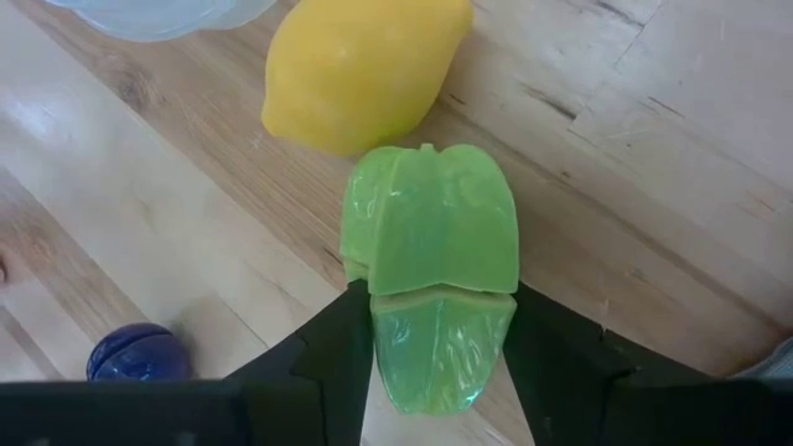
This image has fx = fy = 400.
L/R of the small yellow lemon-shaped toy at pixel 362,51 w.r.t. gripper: left
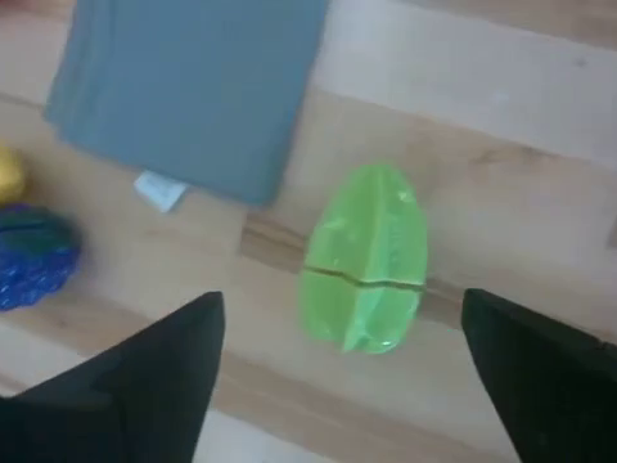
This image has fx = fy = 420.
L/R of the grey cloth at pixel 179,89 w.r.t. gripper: left
